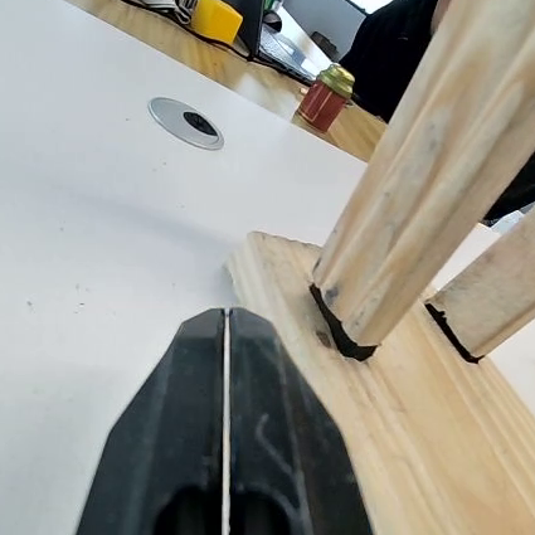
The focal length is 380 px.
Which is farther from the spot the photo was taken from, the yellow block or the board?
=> Depth comparison of the yellow block and the board: the farther is the yellow block.
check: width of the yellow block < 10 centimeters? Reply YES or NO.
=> YES
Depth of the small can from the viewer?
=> The distance between the camera and the small can comes out to 49.6 centimeters.
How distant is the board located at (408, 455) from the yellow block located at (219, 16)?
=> The estimated distance from the board to the yellow block is 59.1 centimeters.
